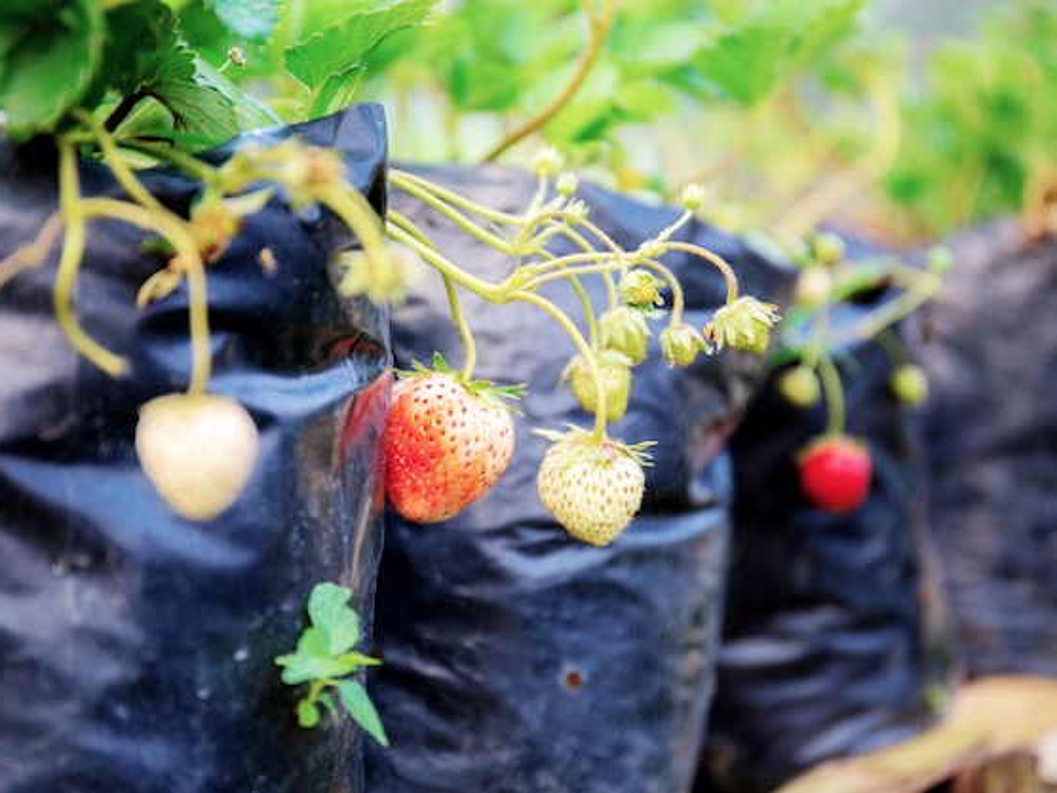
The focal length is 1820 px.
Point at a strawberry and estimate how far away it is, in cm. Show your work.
Position in the image: (445, 442)
Edges: (421, 522), (462, 379)
Apparent size = √((462 − 421)² + (522 − 379)²) = 149 px
Physical size ≈ 3.9 cm
Distance = focal length × physical size / apparent size = 1820 × 3.9 / 149 = 47.6 cm
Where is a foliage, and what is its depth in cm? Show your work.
Position in the image: (331, 662)
Edges: (318, 584), (381, 744)
Apparent size = √((381 − 318)² + (744 − 584)²) = 172 px
Physical size ≈ 4.1 cm
Distance = focal length × physical size / apparent size = 1820 × 4.1 / 172 = 43.4 cm
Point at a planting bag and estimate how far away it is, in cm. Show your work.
Position in the image: (827, 590)
Edges: (797, 773), (862, 297)
Apparent size = √((862 − 797)² + (773 − 297)²) = 480 px
Physical size ≈ 20.4 cm
Distance = focal length × physical size / apparent size = 1820 × 20.4 / 480 = 77.3 cm
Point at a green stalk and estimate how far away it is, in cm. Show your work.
Position in the image: (75, 267)
Edges: (59, 145), (88, 360)
Apparent size = √((88 − 59)² + (360 − 145)²) = 217 px
Physical size ≈ 4.5 cm
Distance = focal length × physical size / apparent size = 1820 × 4.5 / 217 = 37.7 cm
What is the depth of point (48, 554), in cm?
42.3
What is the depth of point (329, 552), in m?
0.45
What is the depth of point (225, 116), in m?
0.47
